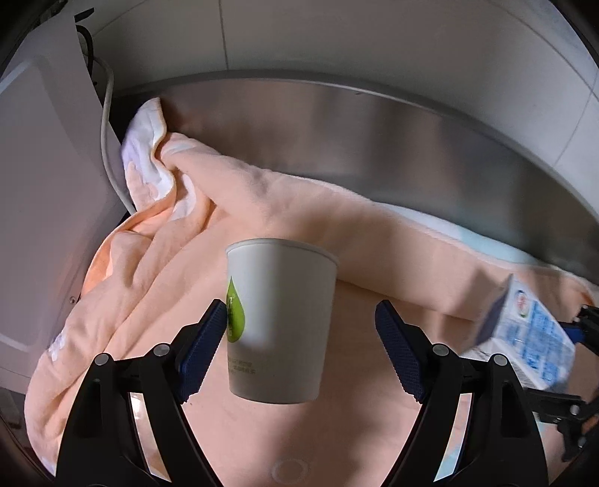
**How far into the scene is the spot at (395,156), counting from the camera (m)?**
~0.157 m

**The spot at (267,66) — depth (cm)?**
~15.0 cm

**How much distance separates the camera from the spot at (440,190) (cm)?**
~16.5 cm

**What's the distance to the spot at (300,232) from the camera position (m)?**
~0.173 m

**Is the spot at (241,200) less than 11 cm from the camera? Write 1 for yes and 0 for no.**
0

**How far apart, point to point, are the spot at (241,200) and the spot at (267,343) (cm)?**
~10.8 cm

